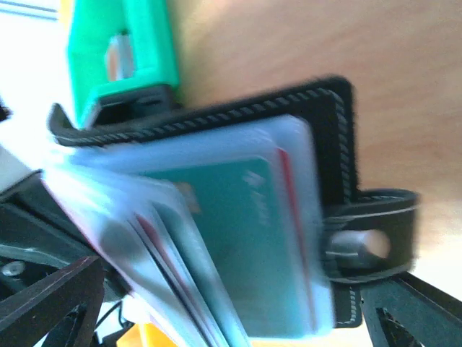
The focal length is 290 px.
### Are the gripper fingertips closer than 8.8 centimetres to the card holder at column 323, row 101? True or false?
true

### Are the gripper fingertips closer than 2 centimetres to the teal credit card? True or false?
false

